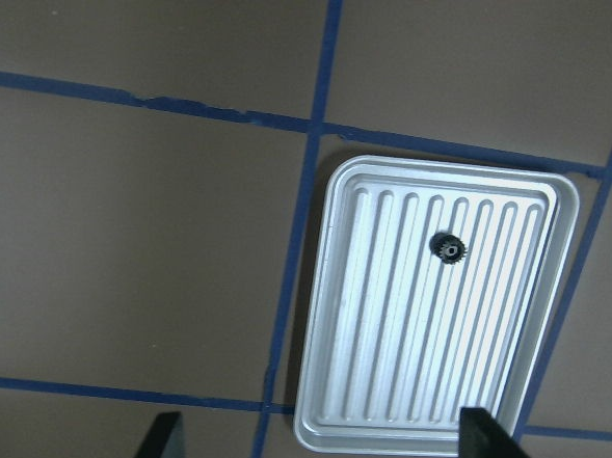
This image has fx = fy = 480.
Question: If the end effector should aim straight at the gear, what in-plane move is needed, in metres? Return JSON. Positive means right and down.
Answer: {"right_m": 0.117, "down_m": -0.035}

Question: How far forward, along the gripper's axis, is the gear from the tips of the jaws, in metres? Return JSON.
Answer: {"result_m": 0.224}

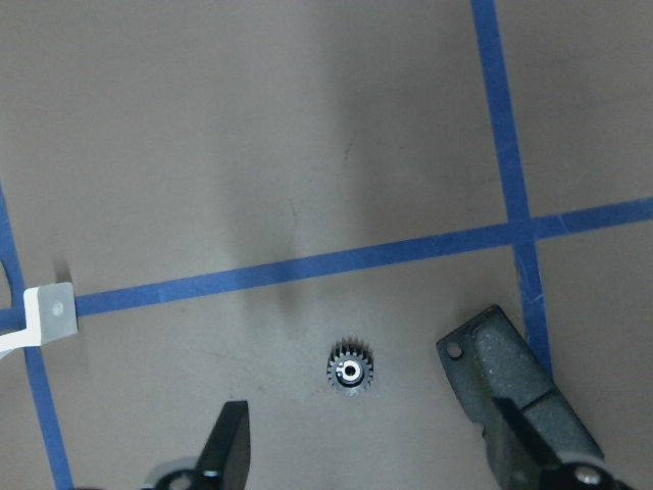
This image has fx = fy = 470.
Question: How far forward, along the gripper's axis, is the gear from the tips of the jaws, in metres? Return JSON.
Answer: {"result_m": 0.064}

